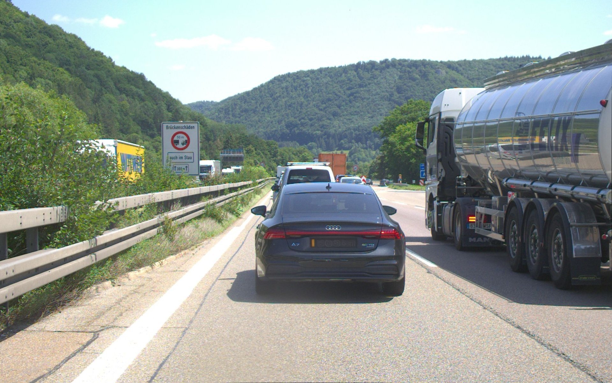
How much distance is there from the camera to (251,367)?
8.73 meters

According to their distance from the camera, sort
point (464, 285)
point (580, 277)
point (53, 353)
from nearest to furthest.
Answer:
1. point (53, 353)
2. point (580, 277)
3. point (464, 285)

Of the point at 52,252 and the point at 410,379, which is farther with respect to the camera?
the point at 52,252

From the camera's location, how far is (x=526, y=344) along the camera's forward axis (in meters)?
10.0

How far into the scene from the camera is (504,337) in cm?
1054

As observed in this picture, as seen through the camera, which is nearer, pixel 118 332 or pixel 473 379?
pixel 473 379

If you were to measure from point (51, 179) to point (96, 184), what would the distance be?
1.19 m

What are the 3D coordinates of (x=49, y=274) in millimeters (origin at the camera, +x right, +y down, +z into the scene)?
(-2491, 847, 10697)

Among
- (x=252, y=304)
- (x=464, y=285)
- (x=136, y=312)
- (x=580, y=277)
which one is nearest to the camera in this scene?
(x=136, y=312)

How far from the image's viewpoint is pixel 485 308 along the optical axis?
1273 centimetres

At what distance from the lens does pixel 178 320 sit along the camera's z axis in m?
11.7

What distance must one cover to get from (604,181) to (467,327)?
12.4ft

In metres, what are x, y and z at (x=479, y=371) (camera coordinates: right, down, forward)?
(1.39, 1.44, 8.62)

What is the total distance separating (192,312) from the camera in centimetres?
1230

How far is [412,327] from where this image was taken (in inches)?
438

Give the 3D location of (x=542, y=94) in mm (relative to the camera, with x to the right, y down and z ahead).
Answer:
(3801, -1474, 17395)

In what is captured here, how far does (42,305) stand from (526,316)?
5182 millimetres

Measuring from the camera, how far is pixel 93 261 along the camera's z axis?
1255cm

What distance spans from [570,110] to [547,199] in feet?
11.3

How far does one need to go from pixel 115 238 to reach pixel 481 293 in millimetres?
4835

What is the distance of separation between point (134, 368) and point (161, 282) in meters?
6.84

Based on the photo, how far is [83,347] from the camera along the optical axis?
9.72 m

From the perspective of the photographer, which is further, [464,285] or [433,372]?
[464,285]
